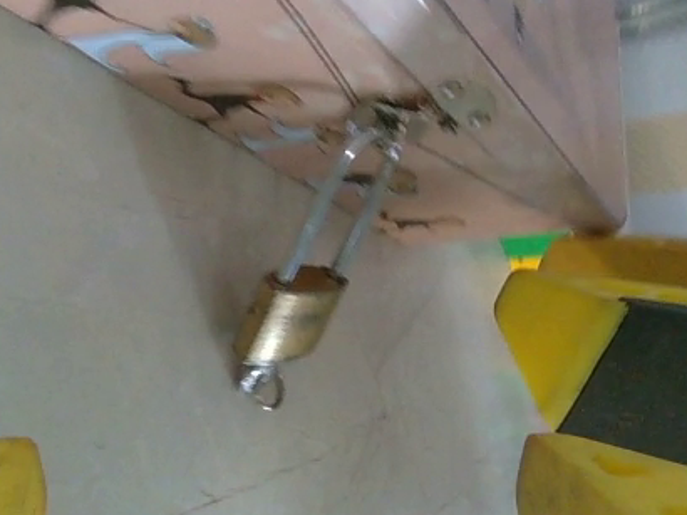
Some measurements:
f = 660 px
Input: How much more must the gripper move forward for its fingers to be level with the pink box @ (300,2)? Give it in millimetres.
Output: 70 millimeters
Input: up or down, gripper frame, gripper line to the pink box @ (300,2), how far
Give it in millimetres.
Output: up: 54 millimeters
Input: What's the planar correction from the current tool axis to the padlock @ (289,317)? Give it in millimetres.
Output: right: 4 millimeters; down: 30 millimeters
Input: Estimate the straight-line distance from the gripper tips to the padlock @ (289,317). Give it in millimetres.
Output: 88 millimeters
